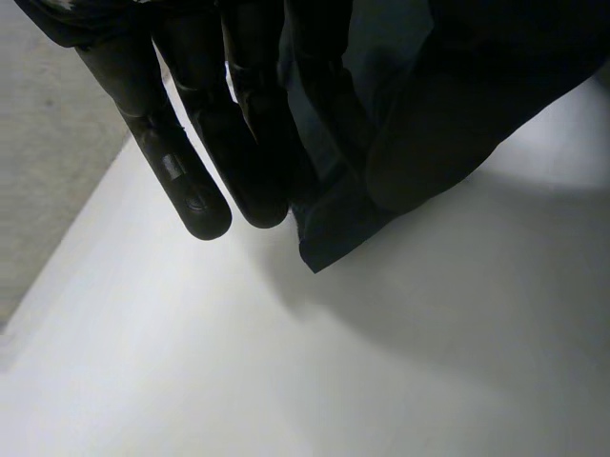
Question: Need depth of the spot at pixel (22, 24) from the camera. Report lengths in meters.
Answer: About 0.44 meters

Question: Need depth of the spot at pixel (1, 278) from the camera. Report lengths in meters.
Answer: About 0.50 meters

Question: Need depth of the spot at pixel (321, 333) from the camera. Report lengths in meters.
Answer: About 0.14 meters

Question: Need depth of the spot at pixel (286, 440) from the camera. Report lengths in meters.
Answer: About 0.13 meters

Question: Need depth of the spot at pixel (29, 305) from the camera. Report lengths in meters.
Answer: About 0.48 meters

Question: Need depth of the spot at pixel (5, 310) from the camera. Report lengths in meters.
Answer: About 0.51 meters

